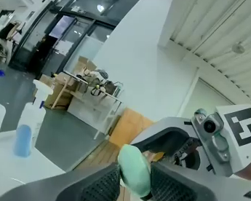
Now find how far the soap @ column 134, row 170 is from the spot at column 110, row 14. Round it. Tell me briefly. ~4.0 m
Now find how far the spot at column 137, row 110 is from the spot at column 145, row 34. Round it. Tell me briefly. ~1.8 m
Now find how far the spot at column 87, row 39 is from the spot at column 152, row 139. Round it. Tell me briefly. ~3.5 m
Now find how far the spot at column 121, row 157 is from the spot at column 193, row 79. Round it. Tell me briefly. ~2.7 m
